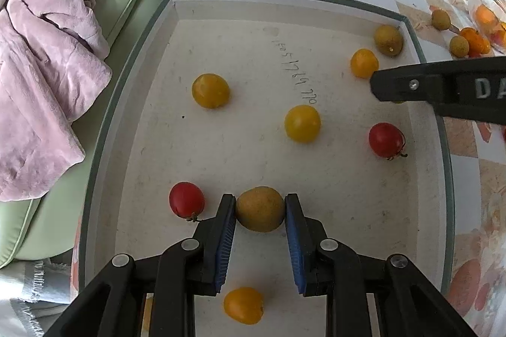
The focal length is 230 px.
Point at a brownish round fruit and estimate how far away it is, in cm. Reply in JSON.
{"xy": [388, 40], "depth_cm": 15.9}
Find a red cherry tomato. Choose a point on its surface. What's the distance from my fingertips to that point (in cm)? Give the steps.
Where the fingertips would meet: at (259, 201), depth ≈ 13.1 cm
Red cherry tomato: at (186, 200), depth ≈ 11.5 cm
Ahead = object depth − fingertip depth = 11.5 − 13.1 = -1.6 cm
Right of the fingertips ≈ -3.8 cm
Down from the fingertips ≈ -0.4 cm
Straight-line distance = √(ahead² + right² + down²) = √((-1.6)² + (-3.8)² + (-0.4)²) = 4.1 cm
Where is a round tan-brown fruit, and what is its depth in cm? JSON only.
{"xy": [260, 209], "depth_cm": 10.9}
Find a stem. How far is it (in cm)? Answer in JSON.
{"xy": [403, 155], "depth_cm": 14.0}
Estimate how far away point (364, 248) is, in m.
0.121
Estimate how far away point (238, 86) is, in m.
0.159
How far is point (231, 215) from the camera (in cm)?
10.6
